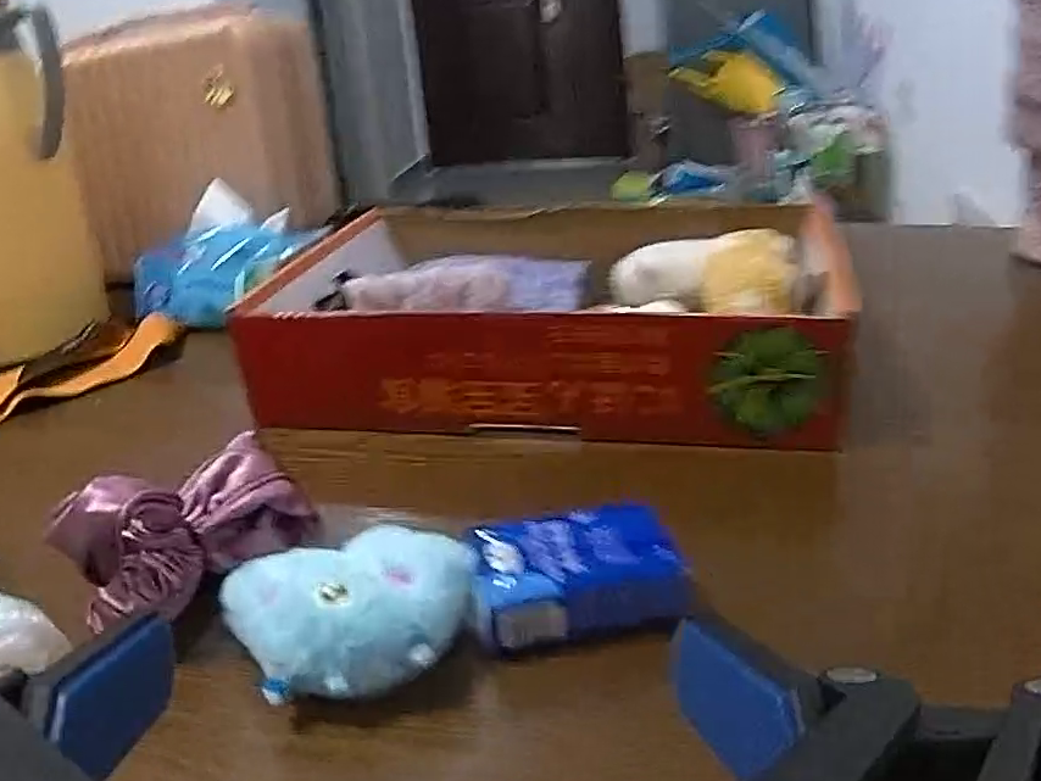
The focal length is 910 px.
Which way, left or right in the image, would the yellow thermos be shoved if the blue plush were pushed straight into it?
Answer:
left
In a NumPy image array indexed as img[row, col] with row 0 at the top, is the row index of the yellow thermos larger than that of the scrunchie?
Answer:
no
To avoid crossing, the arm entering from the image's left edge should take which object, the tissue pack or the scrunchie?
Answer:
the scrunchie
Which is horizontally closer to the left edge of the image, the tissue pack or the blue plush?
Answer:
the blue plush
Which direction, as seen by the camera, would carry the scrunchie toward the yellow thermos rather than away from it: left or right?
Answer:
left
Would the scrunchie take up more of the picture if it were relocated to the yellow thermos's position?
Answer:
no
